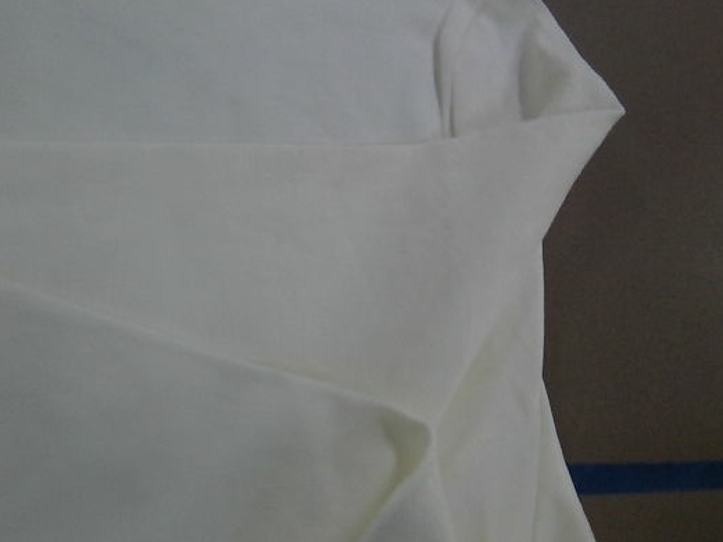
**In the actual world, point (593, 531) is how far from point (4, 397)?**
17.9 cm or so.

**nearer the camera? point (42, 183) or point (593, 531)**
Point (42, 183), by the look of it.

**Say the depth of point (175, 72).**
Point (175, 72) sits about 19.8 cm away.

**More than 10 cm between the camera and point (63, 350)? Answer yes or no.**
yes

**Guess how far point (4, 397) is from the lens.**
That's 15.2 cm.

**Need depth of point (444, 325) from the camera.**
20.6 cm or so.

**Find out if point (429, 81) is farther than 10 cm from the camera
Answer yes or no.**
yes

